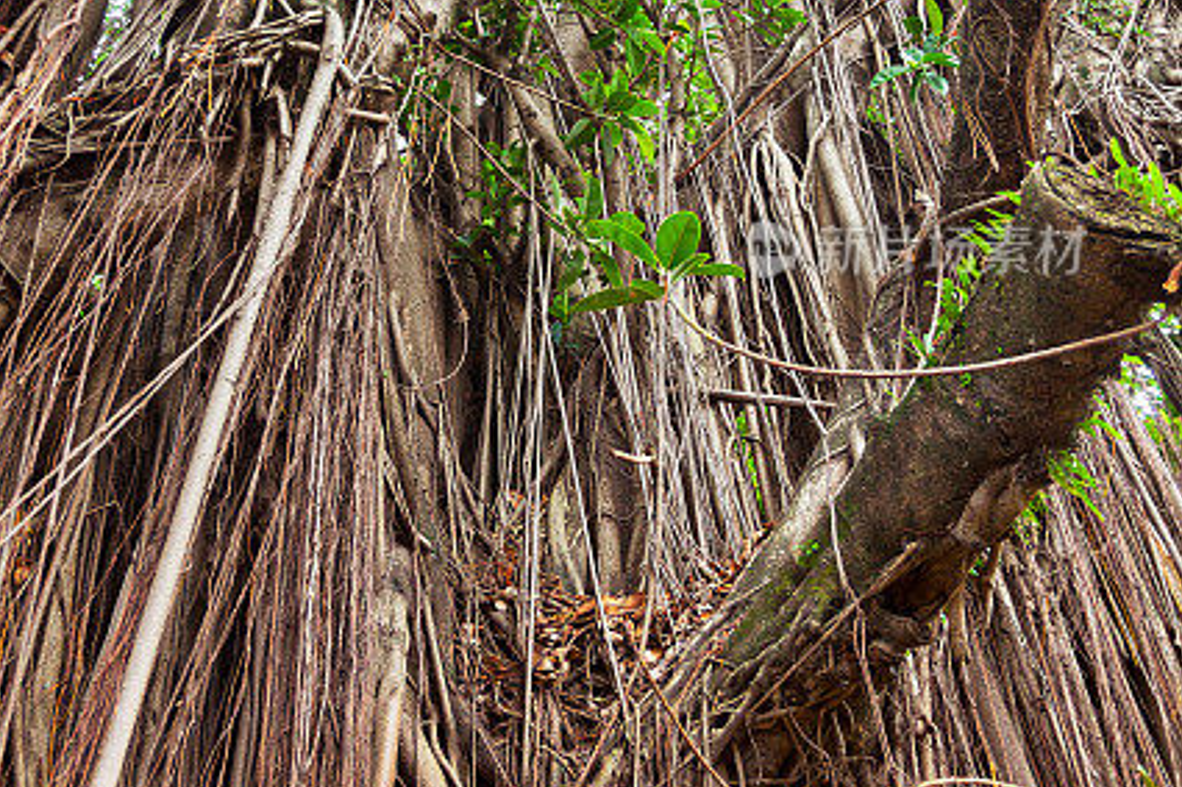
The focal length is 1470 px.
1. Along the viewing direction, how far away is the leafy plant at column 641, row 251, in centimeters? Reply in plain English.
The range from the camera to the leafy plant at column 641, row 251 is 240.5 cm.
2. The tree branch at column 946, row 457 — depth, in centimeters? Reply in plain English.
The camera is separated from the tree branch at column 946, row 457 by 186.9 cm.
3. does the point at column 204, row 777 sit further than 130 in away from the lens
no
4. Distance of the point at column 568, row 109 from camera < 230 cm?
no
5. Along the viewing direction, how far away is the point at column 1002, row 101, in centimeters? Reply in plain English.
The camera is separated from the point at column 1002, row 101 by 205.5 cm.
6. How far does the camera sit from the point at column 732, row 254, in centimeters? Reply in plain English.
The point at column 732, row 254 lies at roughly 307.6 cm from the camera.
